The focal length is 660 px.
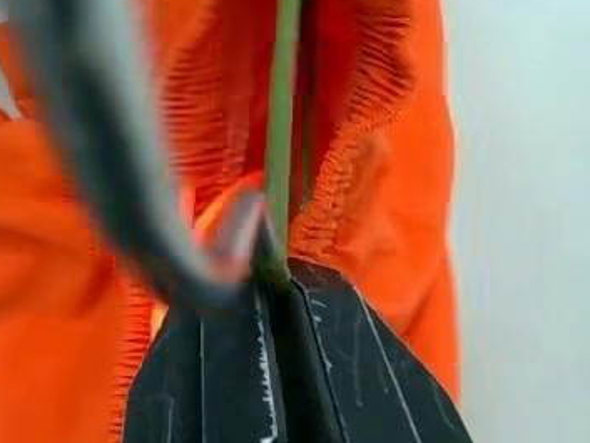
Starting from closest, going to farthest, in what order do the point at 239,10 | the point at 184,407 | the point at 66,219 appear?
the point at 184,407 < the point at 239,10 < the point at 66,219

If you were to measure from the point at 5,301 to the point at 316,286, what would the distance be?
0.635ft

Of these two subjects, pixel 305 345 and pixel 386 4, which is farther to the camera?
pixel 386 4

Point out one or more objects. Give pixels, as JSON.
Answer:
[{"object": "wire hanger", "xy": [283, 94]}]

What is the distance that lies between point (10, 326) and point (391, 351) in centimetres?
20.1

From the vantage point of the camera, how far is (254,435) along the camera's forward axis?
6.0 cm

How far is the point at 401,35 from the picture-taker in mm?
120

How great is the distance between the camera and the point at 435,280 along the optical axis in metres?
0.215

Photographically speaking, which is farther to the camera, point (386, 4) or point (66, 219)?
point (66, 219)

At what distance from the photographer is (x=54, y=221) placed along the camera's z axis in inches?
9.62

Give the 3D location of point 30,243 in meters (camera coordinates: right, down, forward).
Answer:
(-0.101, 0.008, 0.244)

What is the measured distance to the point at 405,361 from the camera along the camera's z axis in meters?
0.071

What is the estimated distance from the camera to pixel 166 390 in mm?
65

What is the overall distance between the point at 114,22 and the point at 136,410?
0.184 ft

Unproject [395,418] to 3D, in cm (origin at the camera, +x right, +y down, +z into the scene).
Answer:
(0.9, 1.9, 6.4)

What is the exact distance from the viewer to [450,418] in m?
0.066

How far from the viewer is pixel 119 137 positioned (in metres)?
0.091
